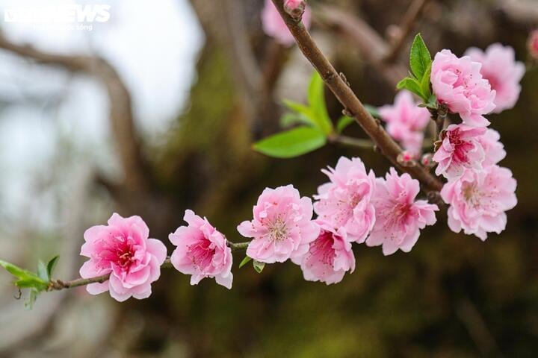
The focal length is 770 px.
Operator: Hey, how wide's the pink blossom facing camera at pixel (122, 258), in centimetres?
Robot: 3.7 centimetres
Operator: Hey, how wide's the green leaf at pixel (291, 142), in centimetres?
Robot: 1.6 centimetres
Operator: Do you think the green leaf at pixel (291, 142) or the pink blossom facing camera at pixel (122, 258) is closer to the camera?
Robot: the pink blossom facing camera
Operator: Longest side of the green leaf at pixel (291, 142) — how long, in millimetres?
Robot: 43 millimetres
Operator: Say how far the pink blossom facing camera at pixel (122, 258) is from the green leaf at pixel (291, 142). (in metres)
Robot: 0.157 metres
